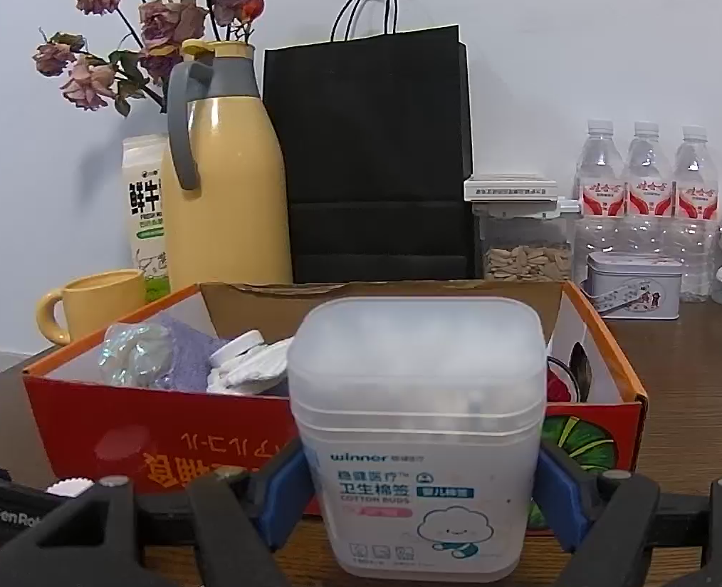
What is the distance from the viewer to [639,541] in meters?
0.064

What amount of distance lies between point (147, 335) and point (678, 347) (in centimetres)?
44.8

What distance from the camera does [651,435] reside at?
0.287m

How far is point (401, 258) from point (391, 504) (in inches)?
19.49

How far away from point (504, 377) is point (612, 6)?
2.208 feet

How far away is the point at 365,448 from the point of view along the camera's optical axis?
114 millimetres

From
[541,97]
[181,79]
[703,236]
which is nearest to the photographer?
[181,79]

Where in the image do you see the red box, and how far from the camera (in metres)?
(89,412), 0.250 metres

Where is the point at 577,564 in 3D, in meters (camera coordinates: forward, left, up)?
(0.060, -0.029, -0.037)

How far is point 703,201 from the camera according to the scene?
53.8 centimetres

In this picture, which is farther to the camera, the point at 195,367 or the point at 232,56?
the point at 232,56

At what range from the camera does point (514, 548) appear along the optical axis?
123 millimetres

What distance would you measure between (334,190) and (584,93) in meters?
0.344

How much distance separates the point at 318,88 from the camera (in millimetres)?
605

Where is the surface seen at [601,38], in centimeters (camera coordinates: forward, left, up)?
(57.9, -30.0, 33.8)

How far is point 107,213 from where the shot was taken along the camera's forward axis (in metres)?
0.859

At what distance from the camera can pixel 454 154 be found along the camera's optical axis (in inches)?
22.01

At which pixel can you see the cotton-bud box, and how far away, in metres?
(419, 437), 0.110 metres

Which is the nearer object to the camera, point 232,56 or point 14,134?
point 232,56
